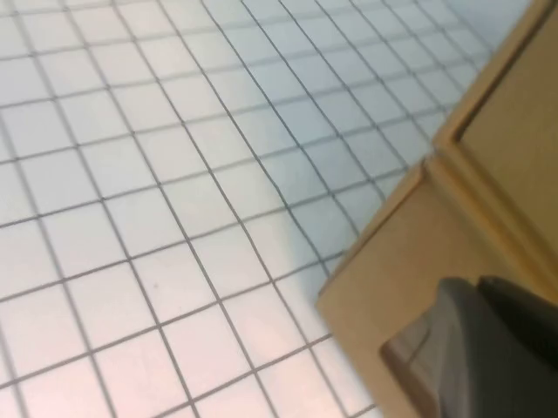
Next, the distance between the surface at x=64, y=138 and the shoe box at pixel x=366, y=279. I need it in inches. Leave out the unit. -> 10.0
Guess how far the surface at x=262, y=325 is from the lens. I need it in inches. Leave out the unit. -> 14.0
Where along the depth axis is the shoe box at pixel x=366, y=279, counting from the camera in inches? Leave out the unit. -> 11.7
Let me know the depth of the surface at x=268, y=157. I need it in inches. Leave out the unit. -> 17.5
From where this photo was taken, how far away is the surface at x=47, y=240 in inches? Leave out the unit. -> 13.8
